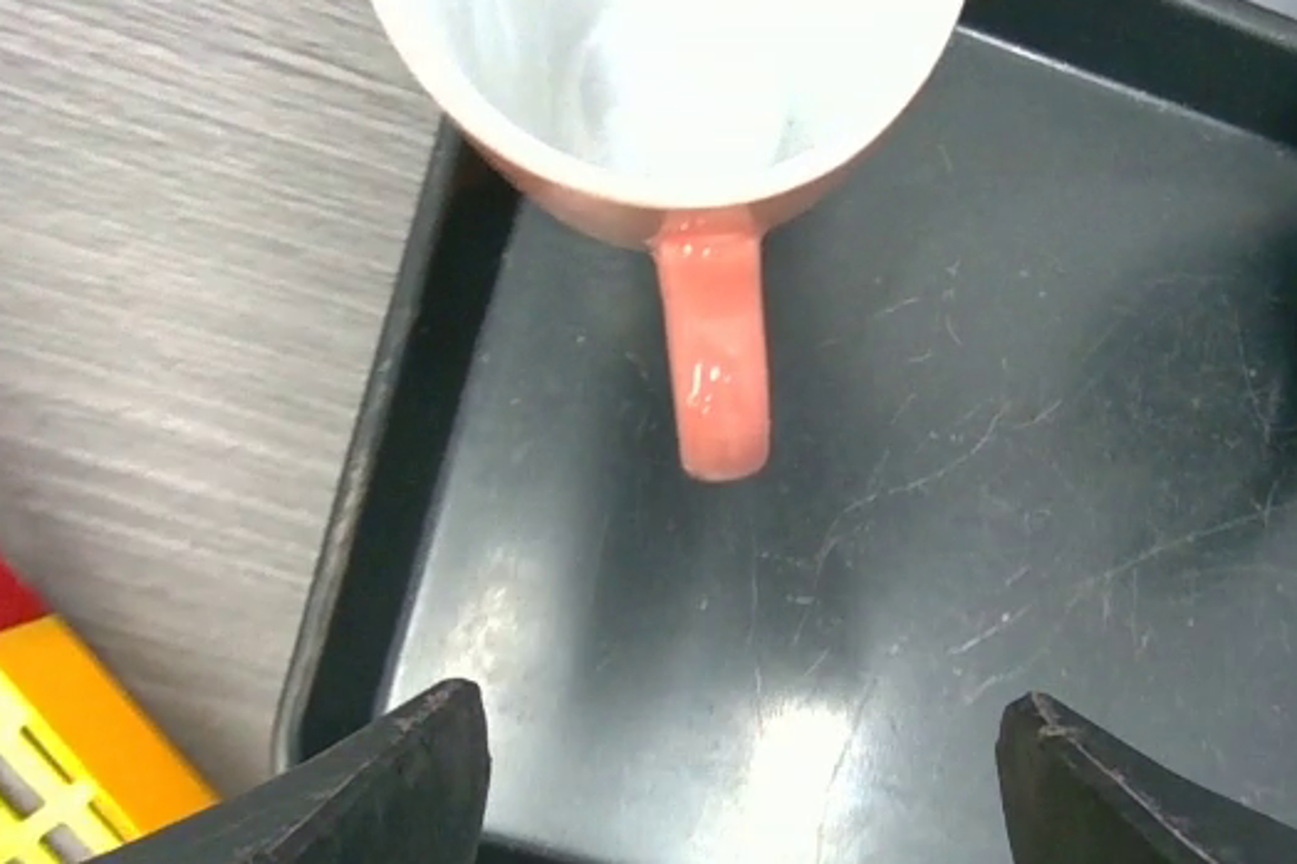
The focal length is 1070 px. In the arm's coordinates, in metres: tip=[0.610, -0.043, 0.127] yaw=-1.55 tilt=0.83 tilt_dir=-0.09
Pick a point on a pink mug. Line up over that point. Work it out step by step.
Pink mug: at (676, 97)
Going straight down, the gripper lands at: (696, 634)
Error right in the image ≈ -0.006 m
Error up in the image ≈ 0.119 m
Image right, in the arm's axes = (cos(yaw), sin(yaw)) = (cos(-1.55), sin(-1.55)) = (0.021, -1.000)
Image up, in the arm's axes = (-sin(yaw), cos(yaw)) = (1.000, 0.021)
Move = error right × image right + error up × image up = -0.006 × (0.021, -1.000) + 0.119 × (1.000, 0.021) = (0.119, 0.008) m
Target = tip + move = (0.610, -0.043) + (0.119, 0.008) = (0.729, -0.035) m
Length of the move = √(0.119² + 0.008²) = 0.119 m
Lined up to begin with (within 0.02 m)? 0.119 ≥ 0.02, so no
